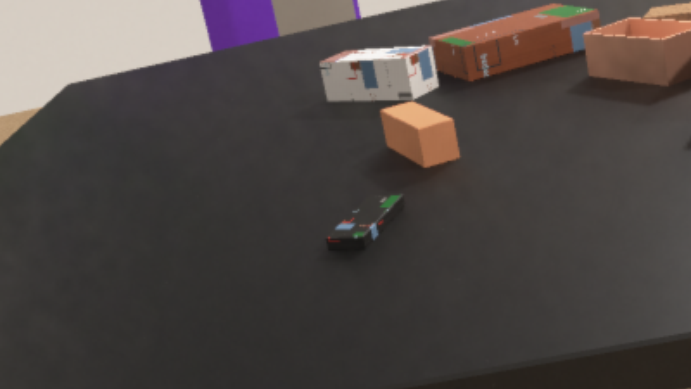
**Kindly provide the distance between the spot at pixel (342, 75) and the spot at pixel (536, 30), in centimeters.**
19.9

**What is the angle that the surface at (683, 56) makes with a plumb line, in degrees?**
0

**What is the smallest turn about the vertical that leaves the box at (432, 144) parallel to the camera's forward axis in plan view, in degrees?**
14

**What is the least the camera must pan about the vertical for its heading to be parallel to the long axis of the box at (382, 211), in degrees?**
27

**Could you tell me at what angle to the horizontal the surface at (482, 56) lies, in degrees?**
90

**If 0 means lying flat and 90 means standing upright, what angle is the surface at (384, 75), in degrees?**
90

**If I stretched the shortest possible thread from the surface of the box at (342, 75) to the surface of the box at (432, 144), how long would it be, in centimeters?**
13.8

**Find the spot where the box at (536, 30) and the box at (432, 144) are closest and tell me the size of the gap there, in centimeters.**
17.8

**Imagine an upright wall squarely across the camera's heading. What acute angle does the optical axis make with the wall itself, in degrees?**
72

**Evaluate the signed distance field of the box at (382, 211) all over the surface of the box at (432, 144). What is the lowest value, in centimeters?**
8.2

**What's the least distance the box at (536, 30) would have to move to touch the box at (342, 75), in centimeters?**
2.8

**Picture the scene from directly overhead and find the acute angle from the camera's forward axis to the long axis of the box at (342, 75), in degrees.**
46

